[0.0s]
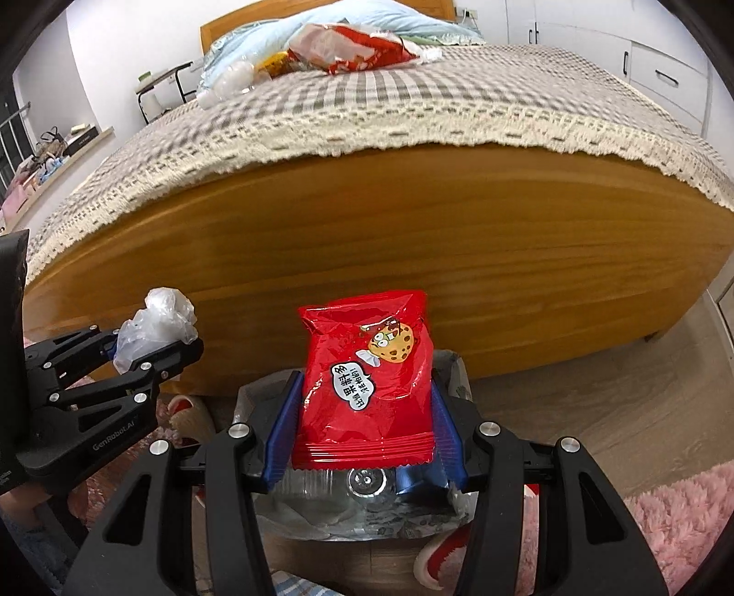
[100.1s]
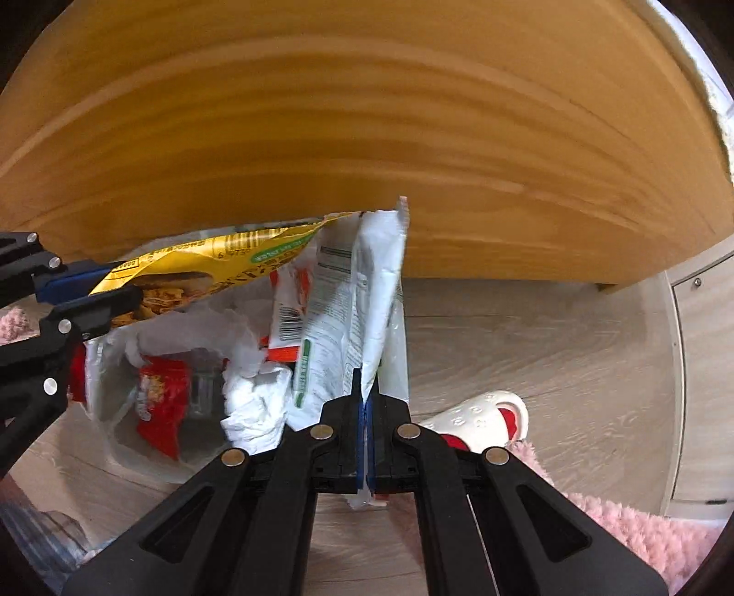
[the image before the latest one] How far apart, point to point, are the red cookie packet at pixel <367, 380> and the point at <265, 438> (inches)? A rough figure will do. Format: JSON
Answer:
{"answer_in": 2}
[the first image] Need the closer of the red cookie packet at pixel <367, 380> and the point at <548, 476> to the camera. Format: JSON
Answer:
{"answer": "point at <548, 476>"}
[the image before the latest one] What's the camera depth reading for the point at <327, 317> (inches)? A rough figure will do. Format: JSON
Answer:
{"answer_in": 5}
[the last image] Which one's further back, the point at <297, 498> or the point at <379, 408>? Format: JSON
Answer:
{"answer": "point at <379, 408>"}
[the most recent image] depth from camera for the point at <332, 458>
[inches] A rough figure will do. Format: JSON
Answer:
{"answer_in": 3}
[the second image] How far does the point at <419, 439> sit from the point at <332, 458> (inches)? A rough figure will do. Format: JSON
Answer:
{"answer_in": 1}
